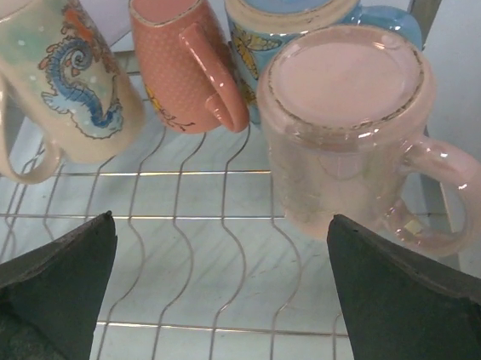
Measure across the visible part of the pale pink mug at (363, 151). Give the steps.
Real span ≈ 9.8 cm
Endpoints: (279, 198), (428, 117)
Span in pixels = √((428 − 279)² + (198 − 117)²) = 170 px
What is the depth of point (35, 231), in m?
0.306
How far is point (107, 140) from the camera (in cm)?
30.9
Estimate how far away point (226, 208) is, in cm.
28.5
